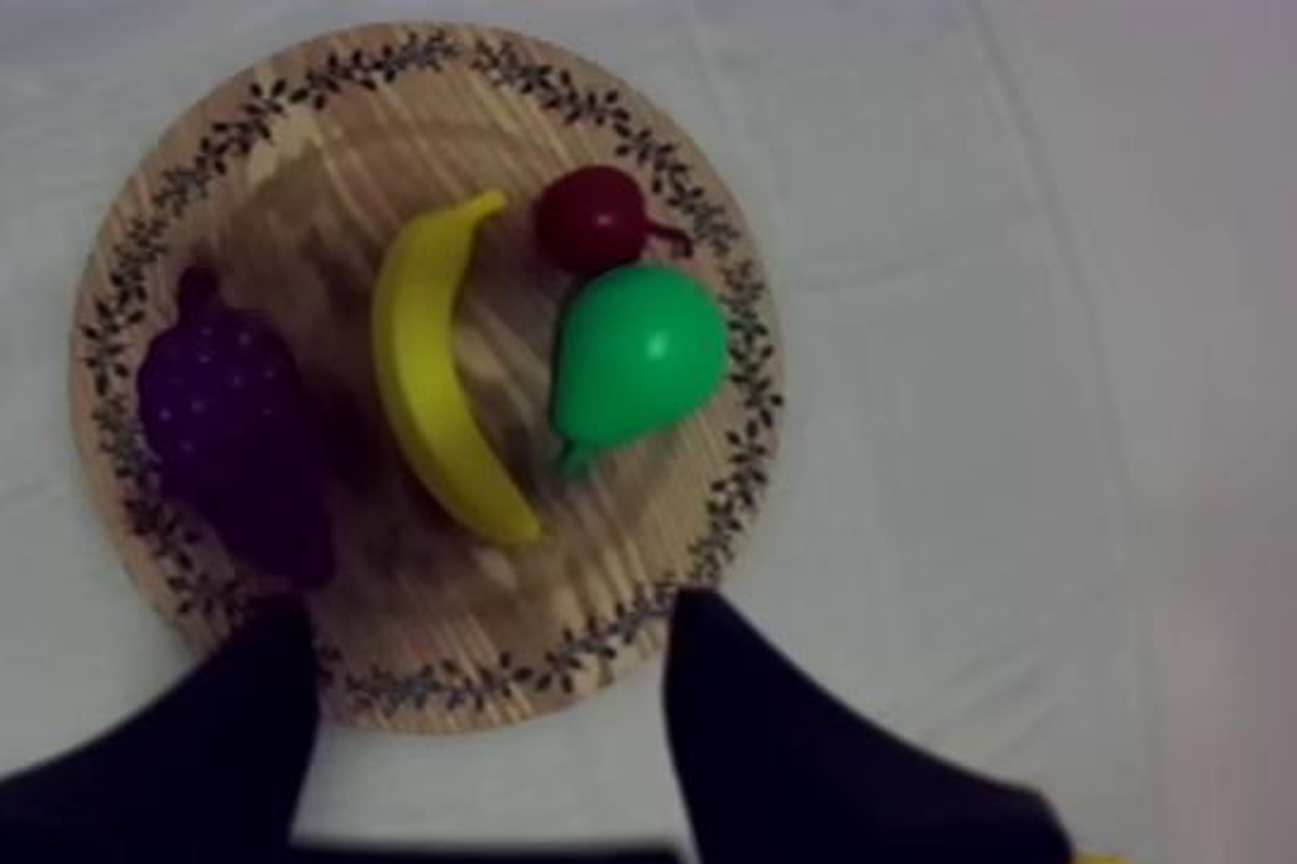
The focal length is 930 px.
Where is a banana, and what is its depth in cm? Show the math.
Location: (448, 372)
Edge pixels: (432, 212), (465, 529)
Size in pixels = √((465 − 432)² + (529 − 212)²) = 319 px
Actual size ≈ 12.7 cm
Depth = focal length × actual size / size in pixels = 930 × 12.7 / 319 = 37.0 cm
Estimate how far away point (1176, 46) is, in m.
0.50
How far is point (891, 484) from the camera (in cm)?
43.5
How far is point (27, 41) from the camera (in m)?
0.34
